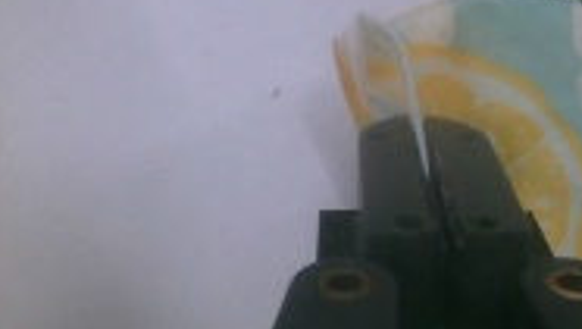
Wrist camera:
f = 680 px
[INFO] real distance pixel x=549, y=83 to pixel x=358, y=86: 4 cm
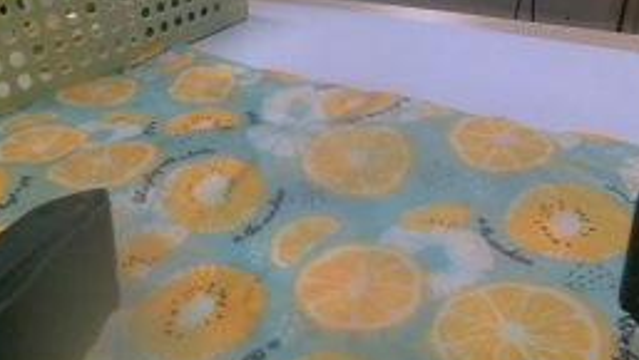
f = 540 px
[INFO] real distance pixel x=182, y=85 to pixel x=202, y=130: 8 cm
